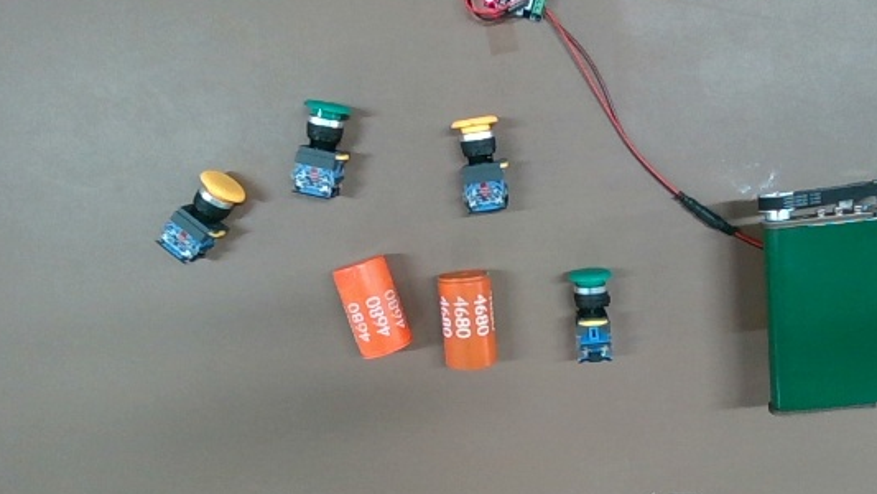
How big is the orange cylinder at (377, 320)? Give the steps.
Actual size ~ 8.2 cm
Endpoints: (357, 262), (389, 353)
Apparent size = sqrt((389 - 357)**2 + (353 - 262)**2) = 96 px
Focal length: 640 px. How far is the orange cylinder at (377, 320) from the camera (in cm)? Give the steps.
Distance from the camera = focal length * actual size / apparent size = 640 * 8.2 / 96 = 54.7 cm
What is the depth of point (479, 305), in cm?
53.5
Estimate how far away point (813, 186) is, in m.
0.550
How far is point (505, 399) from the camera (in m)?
0.592
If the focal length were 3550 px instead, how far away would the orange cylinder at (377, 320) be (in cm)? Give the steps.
Distance from the camera = focal length * actual size / apparent size = 3550 * 8.2 / 96 = 303.2 cm
